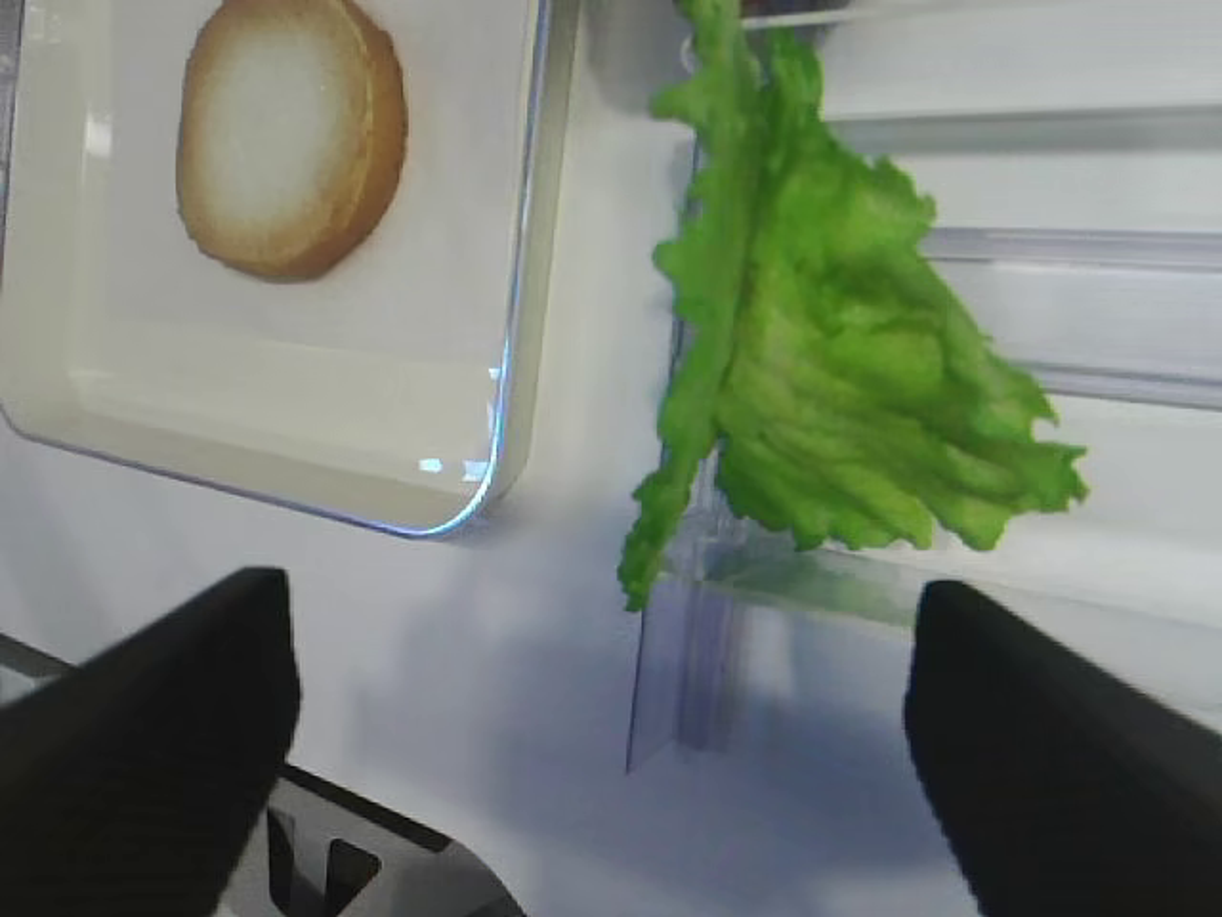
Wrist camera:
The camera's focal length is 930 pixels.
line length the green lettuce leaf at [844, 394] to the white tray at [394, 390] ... 17.4 cm
